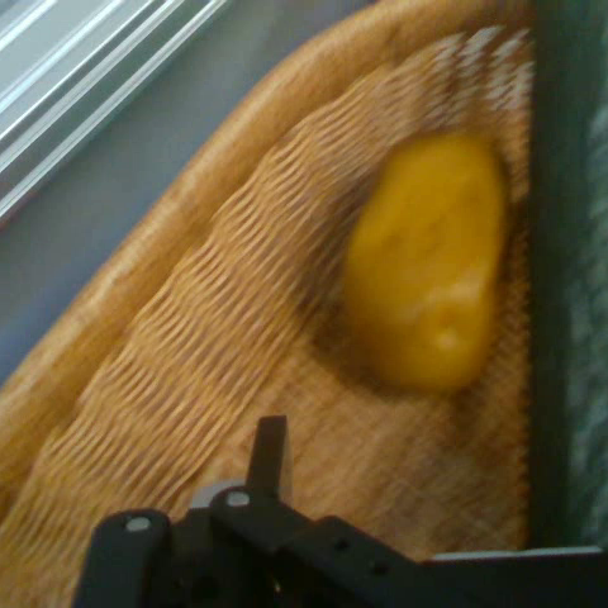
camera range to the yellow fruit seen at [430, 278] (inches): 9.4
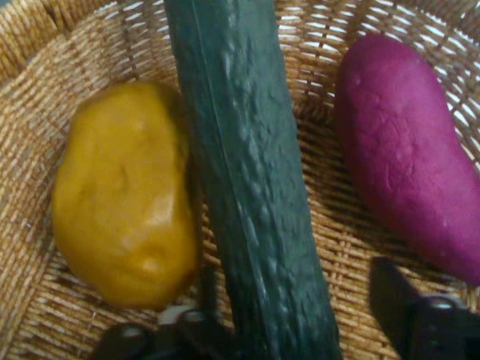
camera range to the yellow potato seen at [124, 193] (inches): 7.6
